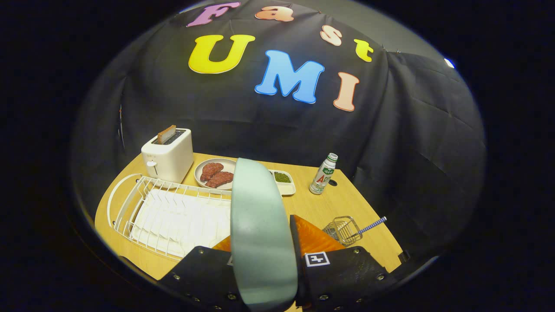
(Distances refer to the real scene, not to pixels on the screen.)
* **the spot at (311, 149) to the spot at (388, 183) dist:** 59.8 centimeters
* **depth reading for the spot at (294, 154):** 86.9 centimeters
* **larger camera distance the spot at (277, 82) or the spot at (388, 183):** the spot at (388, 183)
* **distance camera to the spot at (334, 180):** 67.5 centimeters
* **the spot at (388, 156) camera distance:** 75.4 centimeters
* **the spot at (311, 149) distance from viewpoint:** 88.0 centimeters
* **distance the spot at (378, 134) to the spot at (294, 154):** 64.2 centimeters
